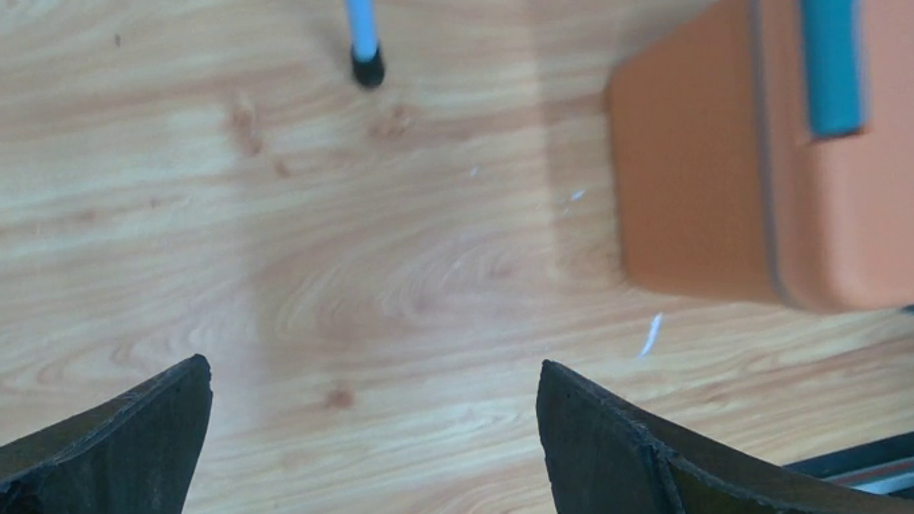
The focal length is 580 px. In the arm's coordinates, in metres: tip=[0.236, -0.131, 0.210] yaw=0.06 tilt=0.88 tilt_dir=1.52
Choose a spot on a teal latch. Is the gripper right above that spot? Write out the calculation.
Teal latch: pixel (834, 90)
Going straight down, the gripper lands at: (327, 327)
Error right in the image ≈ 0.184 m
Error up in the image ≈ 0.102 m
Image right, in the arm's axes = (cos(yaw), sin(yaw)) = (cos(0.06), sin(0.06)) = (0.998, 0.060)
Image up, in the arm's axes = (-sin(yaw), cos(yaw)) = (-0.060, 0.998)
Move = error right · image right + error up · image up = 0.184 · (0.998, 0.060) + 0.102 · (-0.060, 0.998) = (0.178, 0.113) m
Goal = tip + move = (0.236, -0.131) + (0.178, 0.113) = (0.414, -0.018) m
Length of the move = √(0.178² + 0.113²) = 0.211 m
Lined up (within 0.02 m)? 0.211 ≥ 0.02, so no
